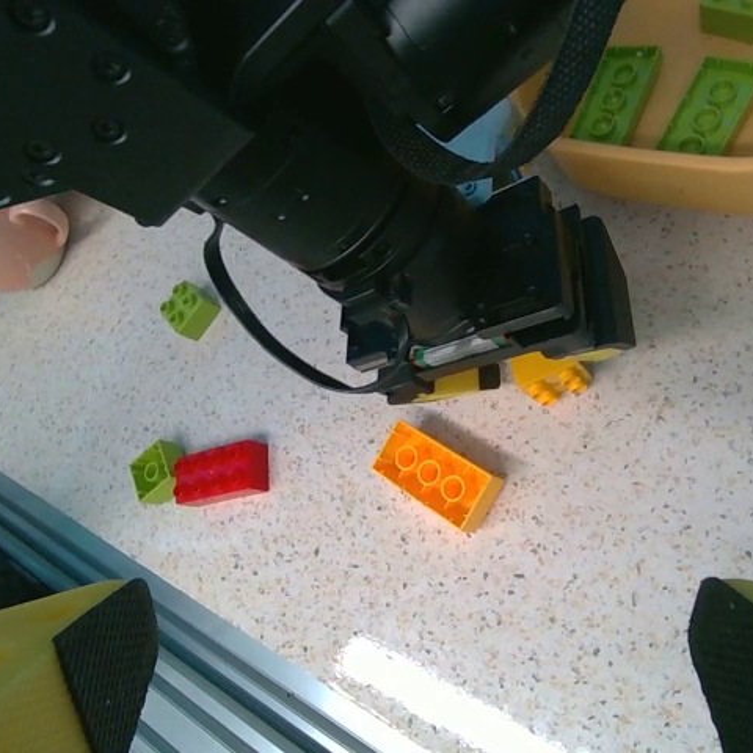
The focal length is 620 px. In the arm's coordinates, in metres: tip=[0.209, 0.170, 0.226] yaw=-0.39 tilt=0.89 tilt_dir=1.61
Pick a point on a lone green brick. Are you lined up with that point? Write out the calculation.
Lone green brick: at (192, 309)
Where the gripper would land if it went straight down: (642, 595)
Offset right in the picture ≈ -0.283 m
Offset up in the picture ≈ 0.197 m
Picture right, in the arm's axes = (cos(yaw), sin(yaw)) = (cos(-0.39), sin(-0.39)) = (0.925, -0.380)
Picture up, in the arm's axes = (-sin(yaw), cos(yaw)) = (0.380, 0.925)
Move = offset right × picture right + offset up × picture up = -0.283 × (0.925, -0.380) + 0.197 × (0.380, 0.925) = (-0.187, 0.290) m
New position = tip + move = (0.209, 0.170) + (-0.187, 0.290) = (0.022, 0.460) m
Distance to move = √((-0.187)² + 0.290²) = 0.345 m
Lined up (within 0.02 m)? 0.345 ≥ 0.02, so no
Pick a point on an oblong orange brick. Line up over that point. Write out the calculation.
Oblong orange brick: at (440, 476)
Where the gripper would land if it went straight down: (642, 595)
Offset right in the picture ≈ -0.089 m
Offset up in the picture ≈ 0.059 m
Picture right, in the arm's axes = (cos(yaw), sin(yaw)) = (cos(-0.39), sin(-0.39)) = (0.925, -0.380)
Picture up, in the arm's axes = (-sin(yaw), cos(yaw)) = (0.380, 0.925)
Move = offset right × picture right + offset up × picture up = -0.089 × (0.925, -0.380) + 0.059 × (0.380, 0.925) = (-0.060, 0.088) m
New position = tip + move = (0.209, 0.170) + (-0.060, 0.088) = (0.149, 0.258) m
Distance to move = √((-0.060)² + 0.088²) = 0.107 m
Lined up before moving (within 0.02 m)? 0.107 ≥ 0.02, so no
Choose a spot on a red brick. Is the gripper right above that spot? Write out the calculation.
Red brick: at (223, 472)
Where the gripper would land if it went straight down: (642, 595)
Offset right in the picture ≈ -0.241 m
Offset up in the picture ≈ 0.075 m
Picture right, in the arm's axes = (cos(yaw), sin(yaw)) = (cos(-0.39), sin(-0.39)) = (0.925, -0.380)
Picture up, in the arm's axes = (-sin(yaw), cos(yaw)) = (0.380, 0.925)
Move = offset right × picture right + offset up × picture up = -0.241 × (0.925, -0.380) + 0.075 × (0.380, 0.925) = (-0.194, 0.161) m
New position = tip + move = (0.209, 0.170) + (-0.194, 0.161) = (0.015, 0.331) m
Distance to move = √((-0.194)² + 0.161²) = 0.252 m
Lined up (within 0.02 m)? 0.252 ≥ 0.02, so no
